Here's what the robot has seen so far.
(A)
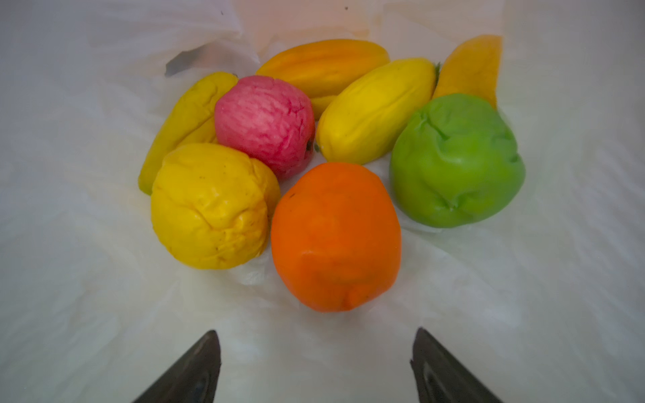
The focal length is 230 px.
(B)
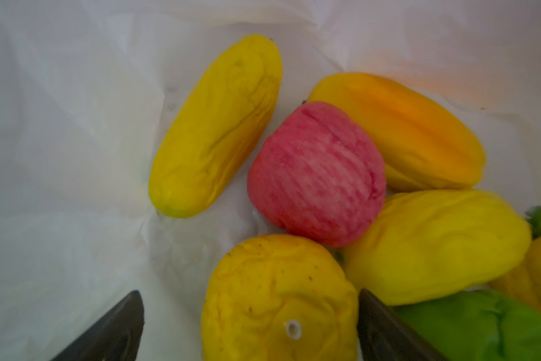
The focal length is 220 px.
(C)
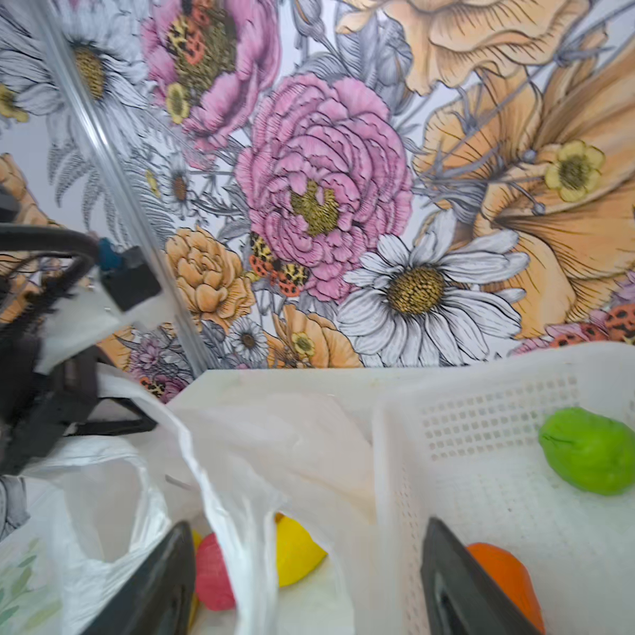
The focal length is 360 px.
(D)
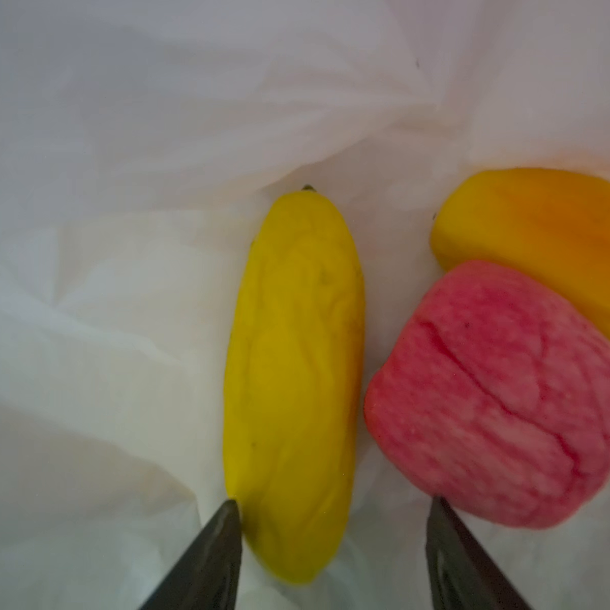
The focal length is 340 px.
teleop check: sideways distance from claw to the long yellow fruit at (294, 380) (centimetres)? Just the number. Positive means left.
1.1
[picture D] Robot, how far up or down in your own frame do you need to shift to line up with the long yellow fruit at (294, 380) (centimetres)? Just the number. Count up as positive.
2.5
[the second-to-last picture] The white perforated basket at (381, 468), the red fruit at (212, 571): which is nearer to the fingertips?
white perforated basket
